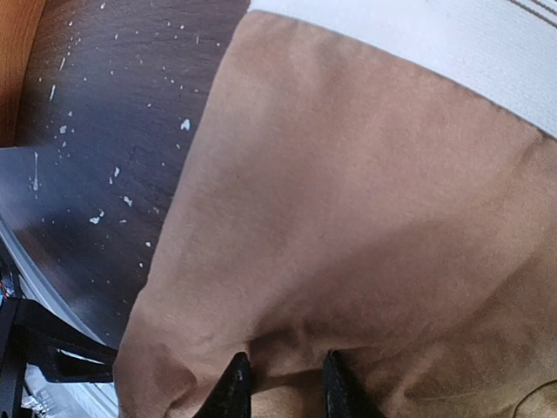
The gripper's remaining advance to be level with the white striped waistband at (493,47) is one centimetre.
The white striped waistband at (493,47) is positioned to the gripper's right.
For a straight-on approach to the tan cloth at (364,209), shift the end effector two centimetres to the right and five centimetres up.
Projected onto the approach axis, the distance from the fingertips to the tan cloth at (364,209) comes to one centimetre.
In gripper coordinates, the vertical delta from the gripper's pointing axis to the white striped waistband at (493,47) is ten centimetres up.
